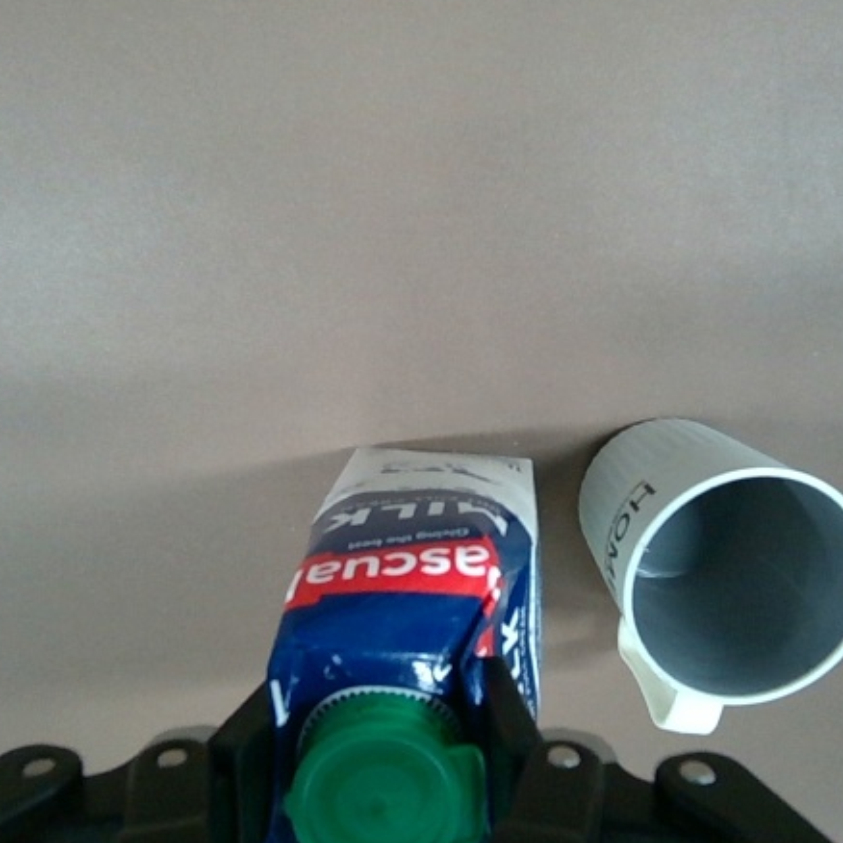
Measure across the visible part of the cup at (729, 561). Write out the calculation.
True span ≈ 11.2 cm
Opposite edges: (663, 421), (792, 692)
Apparent span = sqrt((792 - 663)^2 + (692 - 421)^2) = 300 px
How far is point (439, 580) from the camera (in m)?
0.152
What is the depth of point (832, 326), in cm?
31.8
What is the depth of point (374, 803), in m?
0.113
